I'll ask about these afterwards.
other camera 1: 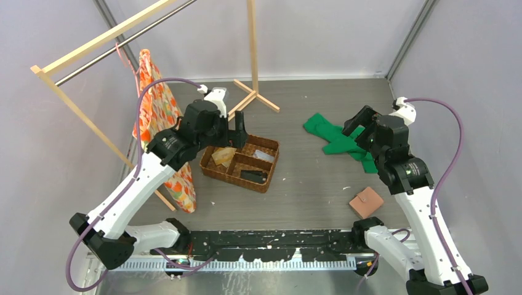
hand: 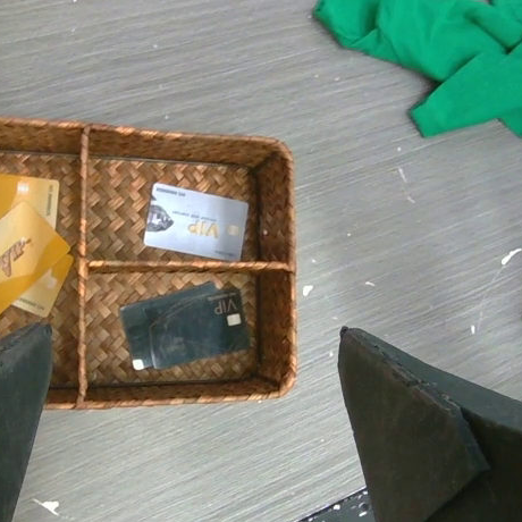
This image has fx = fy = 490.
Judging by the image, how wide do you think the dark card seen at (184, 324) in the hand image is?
0.054 metres.
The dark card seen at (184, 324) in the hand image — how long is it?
0.083 metres.
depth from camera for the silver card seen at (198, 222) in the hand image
0.422 metres.
